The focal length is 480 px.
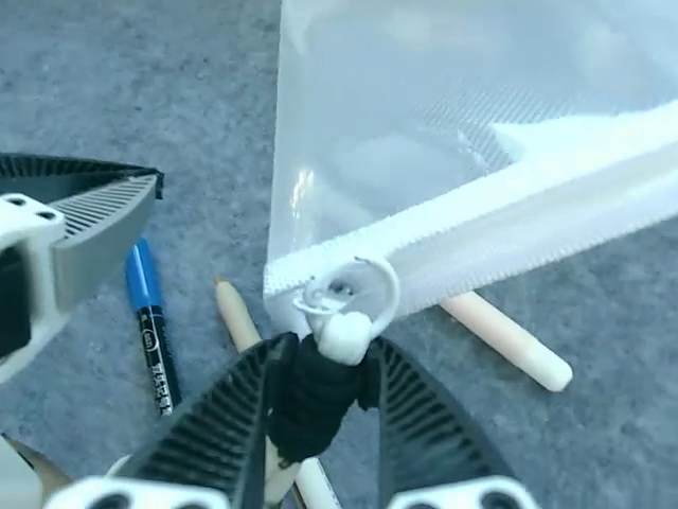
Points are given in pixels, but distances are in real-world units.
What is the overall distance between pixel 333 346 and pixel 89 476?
15.3 cm

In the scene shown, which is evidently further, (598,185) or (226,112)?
(226,112)

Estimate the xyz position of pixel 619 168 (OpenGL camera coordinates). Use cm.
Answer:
(7.1, 2.3, -12.7)

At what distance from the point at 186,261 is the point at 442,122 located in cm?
13.4

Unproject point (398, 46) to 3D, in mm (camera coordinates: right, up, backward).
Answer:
(23, 101, -233)

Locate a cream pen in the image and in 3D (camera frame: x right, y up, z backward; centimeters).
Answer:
(507,338), at (5.4, -2.9, -16.6)

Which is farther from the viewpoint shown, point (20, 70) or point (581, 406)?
point (20, 70)

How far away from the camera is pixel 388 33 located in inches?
9.32

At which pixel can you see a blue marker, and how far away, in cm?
[149, 318], 21.1 cm

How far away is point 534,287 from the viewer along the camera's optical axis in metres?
0.178

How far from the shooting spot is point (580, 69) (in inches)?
8.01

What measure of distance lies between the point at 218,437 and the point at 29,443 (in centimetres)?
18.3

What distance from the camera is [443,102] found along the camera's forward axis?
0.214 metres

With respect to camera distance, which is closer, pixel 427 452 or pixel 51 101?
pixel 427 452

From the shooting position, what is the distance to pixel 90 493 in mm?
69

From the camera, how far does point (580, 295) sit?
0.173 metres

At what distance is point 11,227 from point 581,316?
18.0cm

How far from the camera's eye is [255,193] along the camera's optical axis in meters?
0.231

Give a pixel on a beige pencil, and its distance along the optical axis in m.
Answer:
[239, 318], 0.201 m

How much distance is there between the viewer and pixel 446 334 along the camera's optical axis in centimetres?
18.0
